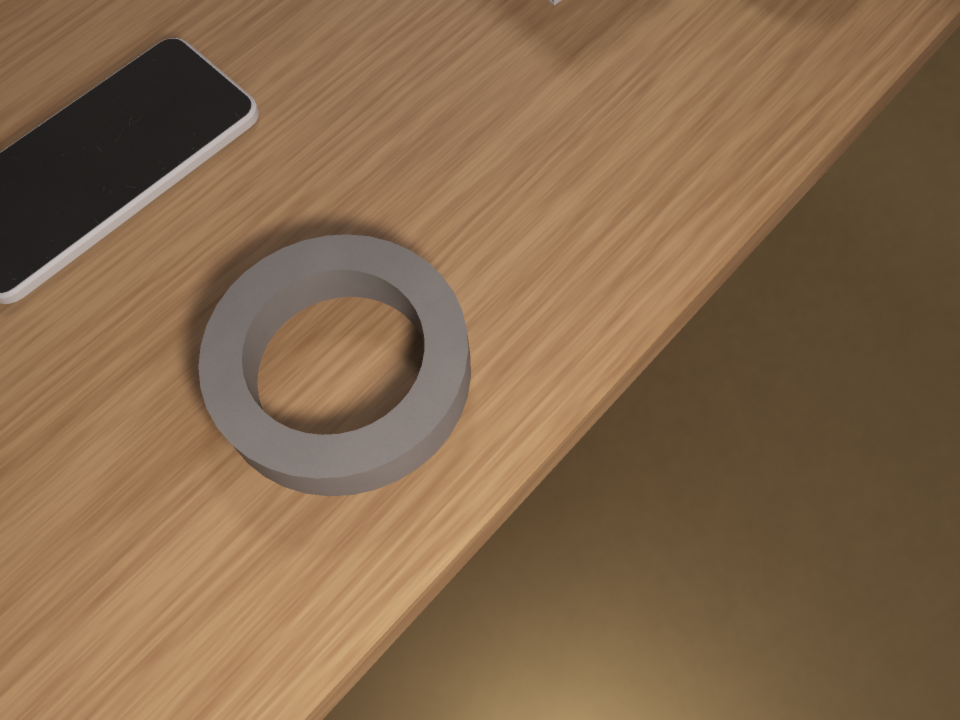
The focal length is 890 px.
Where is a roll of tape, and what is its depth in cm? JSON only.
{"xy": [303, 288], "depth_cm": 39.2}
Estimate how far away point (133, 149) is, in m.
0.438
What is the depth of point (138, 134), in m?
0.442
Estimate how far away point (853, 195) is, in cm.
147.2
